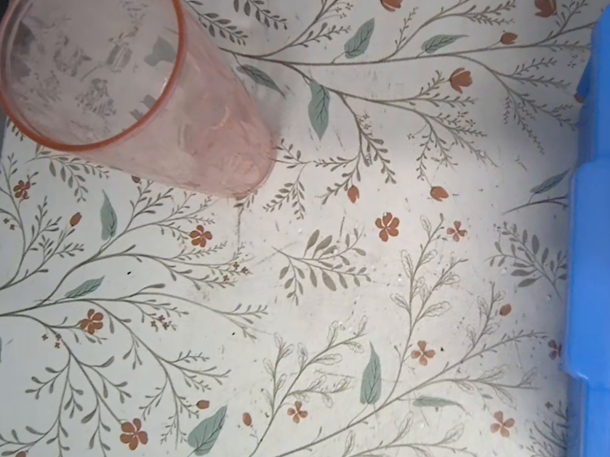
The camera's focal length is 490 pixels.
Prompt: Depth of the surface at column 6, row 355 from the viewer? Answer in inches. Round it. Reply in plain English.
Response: Looks like 15 inches.

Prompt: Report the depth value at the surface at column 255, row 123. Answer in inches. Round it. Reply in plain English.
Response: It's roughly 12 inches from the lens.

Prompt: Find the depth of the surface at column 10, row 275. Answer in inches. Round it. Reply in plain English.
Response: Looks like 15 inches.

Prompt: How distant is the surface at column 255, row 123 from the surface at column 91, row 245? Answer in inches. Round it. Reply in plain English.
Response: Around 6 inches.

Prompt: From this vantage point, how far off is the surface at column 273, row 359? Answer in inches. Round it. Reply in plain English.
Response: The surface at column 273, row 359 sits about 13 inches away.

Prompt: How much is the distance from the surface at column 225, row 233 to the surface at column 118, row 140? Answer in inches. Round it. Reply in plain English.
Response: 6 inches or so.

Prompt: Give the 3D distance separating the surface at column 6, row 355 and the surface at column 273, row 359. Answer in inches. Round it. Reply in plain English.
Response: About 7 inches, straight-line.

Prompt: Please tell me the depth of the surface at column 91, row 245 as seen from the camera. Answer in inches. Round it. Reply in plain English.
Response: Looks like 15 inches.

